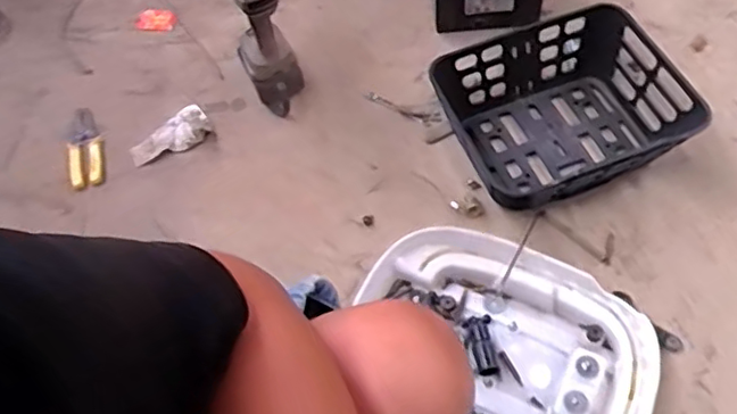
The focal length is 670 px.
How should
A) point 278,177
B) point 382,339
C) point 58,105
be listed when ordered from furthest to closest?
point 58,105 → point 278,177 → point 382,339

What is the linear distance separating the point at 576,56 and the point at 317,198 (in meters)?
0.472

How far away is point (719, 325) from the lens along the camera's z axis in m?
0.874

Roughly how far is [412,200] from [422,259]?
121 millimetres

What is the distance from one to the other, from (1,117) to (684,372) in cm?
111.0

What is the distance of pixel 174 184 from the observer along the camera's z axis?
104.6cm

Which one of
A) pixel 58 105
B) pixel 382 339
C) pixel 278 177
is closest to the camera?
pixel 382 339

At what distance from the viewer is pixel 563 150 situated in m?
1.032

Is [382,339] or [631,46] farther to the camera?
[631,46]

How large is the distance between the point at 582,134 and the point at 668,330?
332 mm

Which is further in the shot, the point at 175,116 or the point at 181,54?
the point at 181,54

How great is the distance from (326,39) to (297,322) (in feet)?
2.922

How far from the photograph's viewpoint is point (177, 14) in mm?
1221

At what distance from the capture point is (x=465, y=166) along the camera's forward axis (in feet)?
3.361

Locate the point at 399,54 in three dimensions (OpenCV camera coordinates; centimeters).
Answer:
(5.5, -26.7, 117.5)

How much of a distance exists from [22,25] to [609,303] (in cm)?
109.9

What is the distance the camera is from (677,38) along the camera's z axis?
1.162 m

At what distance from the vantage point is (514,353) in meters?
0.854

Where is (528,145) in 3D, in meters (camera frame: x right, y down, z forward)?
(0.246, -0.095, 1.036)

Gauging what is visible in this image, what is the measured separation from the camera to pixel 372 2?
48.60 inches

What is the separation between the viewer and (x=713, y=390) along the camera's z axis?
830 millimetres

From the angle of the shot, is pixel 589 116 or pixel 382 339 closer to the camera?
pixel 382 339

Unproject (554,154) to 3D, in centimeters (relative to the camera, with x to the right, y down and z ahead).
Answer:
(28.4, -8.1, 103.1)
